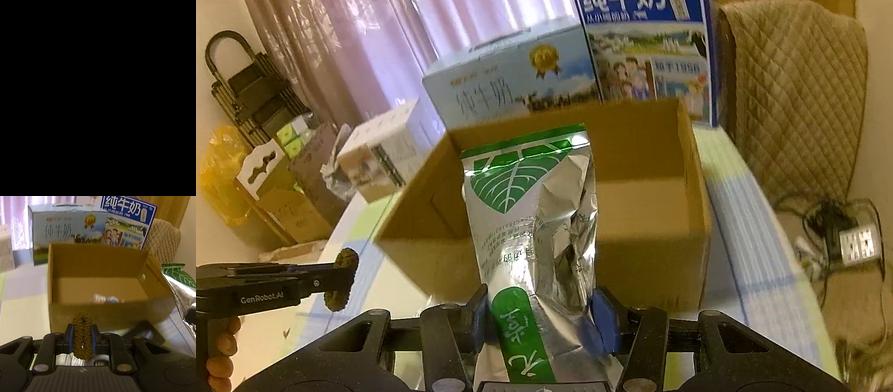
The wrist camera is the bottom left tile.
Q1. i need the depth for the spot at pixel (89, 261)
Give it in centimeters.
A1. 43.0cm

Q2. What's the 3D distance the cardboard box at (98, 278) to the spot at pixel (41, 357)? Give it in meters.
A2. 0.431m

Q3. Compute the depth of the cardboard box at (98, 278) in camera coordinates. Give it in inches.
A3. 19.2in

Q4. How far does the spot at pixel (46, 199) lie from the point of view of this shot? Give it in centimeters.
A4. 103.6cm

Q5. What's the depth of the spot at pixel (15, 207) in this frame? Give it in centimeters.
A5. 94.5cm

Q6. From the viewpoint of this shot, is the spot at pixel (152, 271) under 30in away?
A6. Yep

